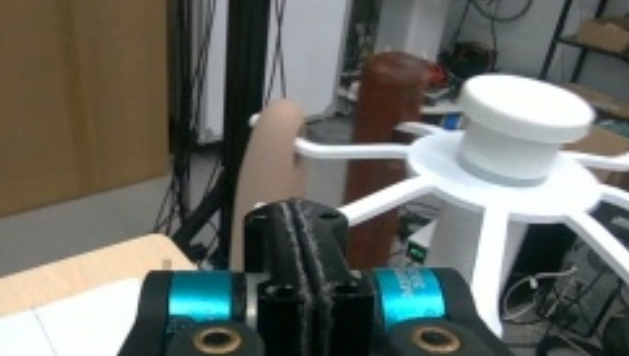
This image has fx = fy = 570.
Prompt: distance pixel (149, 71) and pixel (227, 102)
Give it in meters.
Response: 0.63 m.

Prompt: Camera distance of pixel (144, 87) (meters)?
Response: 2.03 m.

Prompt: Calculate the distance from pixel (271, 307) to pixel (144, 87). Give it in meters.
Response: 2.07 m.

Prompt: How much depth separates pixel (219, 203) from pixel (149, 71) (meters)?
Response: 0.41 m.

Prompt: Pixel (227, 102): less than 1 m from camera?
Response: No.

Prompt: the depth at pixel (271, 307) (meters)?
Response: 0.08 m.

